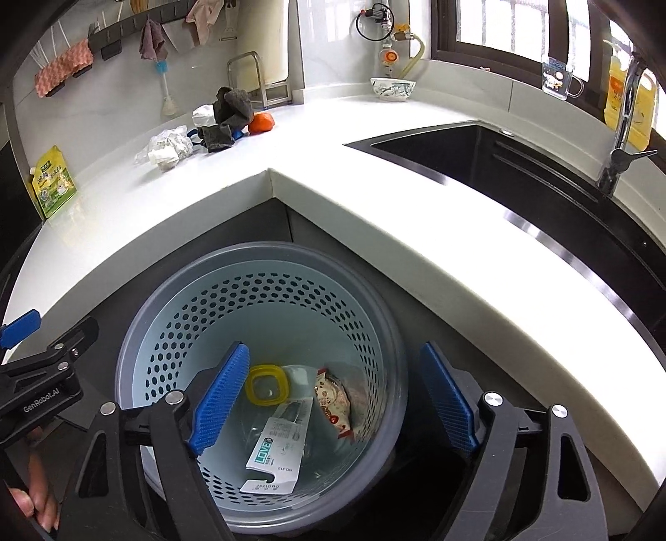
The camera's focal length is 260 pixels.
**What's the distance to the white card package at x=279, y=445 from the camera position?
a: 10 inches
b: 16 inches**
a

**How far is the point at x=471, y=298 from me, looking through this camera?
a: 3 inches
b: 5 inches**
b

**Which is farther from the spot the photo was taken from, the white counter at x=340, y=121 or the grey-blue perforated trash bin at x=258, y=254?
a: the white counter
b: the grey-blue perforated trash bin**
a

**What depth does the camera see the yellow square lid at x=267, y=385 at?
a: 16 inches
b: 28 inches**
a

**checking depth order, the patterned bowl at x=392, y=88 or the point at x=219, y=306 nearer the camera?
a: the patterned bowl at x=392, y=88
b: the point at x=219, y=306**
b

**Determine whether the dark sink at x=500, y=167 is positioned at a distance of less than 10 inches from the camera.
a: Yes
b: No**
b

